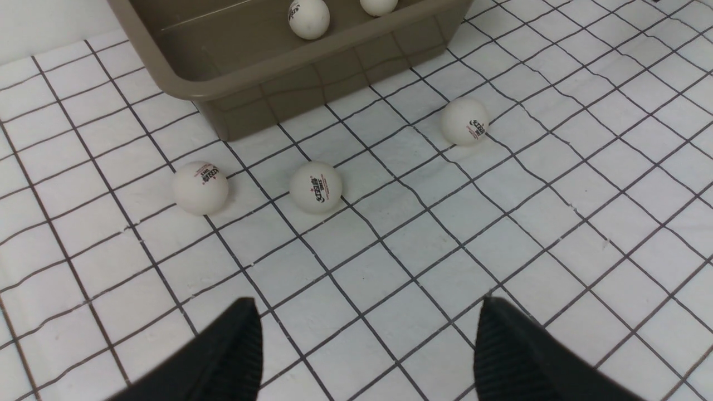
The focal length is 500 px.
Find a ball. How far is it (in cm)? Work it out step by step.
Pixel: (199, 179)
Edges: (174, 193), (227, 182)
Size in the image = √((227 - 174)² + (193 - 182)²) = 54 px
Real size ≈ 3.8 cm
Depth = focal length · real size / size in the image = 500 · 3.8 / 54 = 35.2 cm
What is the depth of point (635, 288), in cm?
37.2
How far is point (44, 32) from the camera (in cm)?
46.5
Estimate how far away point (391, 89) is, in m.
0.475
